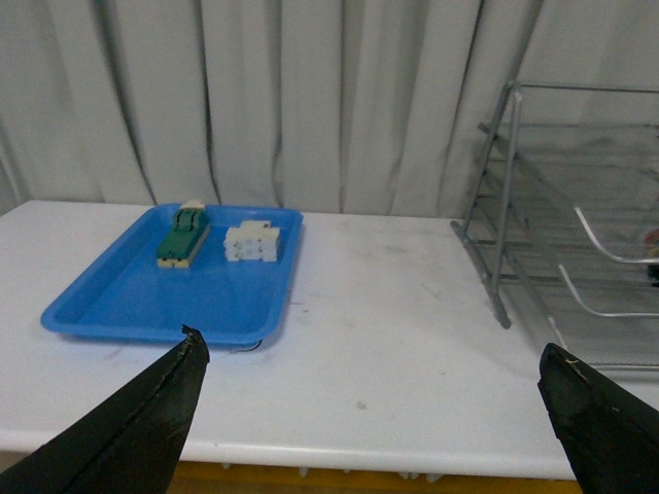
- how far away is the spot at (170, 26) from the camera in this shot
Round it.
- Approx. 58 centimetres.
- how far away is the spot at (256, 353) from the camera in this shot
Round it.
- Approx. 46 centimetres.
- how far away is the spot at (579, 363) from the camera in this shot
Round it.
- Approx. 9 centimetres.
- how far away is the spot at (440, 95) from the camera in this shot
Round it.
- Approx. 62 centimetres.
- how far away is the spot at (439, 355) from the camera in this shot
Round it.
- Approx. 46 centimetres.
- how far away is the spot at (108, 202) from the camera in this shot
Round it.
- Approx. 75 centimetres.
